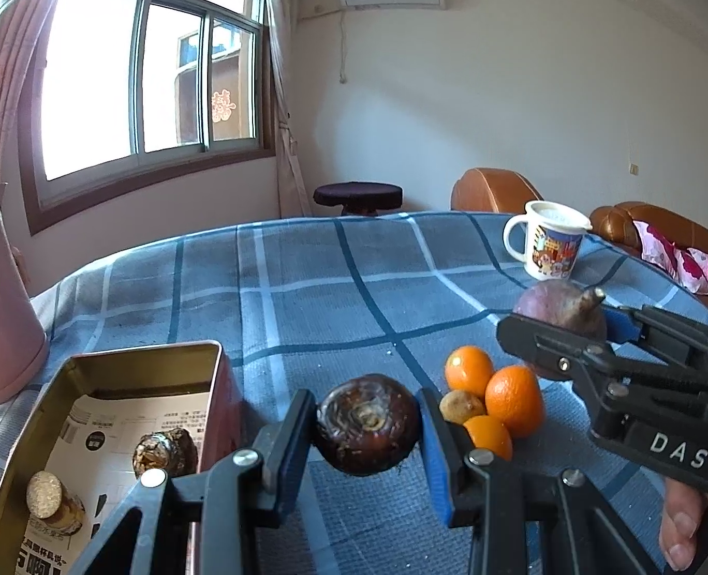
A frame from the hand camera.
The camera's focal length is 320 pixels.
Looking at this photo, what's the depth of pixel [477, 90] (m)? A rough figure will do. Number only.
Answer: 1.92
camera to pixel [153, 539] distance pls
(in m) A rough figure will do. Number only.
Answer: 0.04
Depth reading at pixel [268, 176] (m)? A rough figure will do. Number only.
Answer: 2.16
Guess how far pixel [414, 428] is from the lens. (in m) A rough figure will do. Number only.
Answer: 0.10
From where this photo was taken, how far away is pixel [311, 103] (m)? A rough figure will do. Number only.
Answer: 2.24
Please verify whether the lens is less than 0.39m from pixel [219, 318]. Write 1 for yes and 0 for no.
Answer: 1
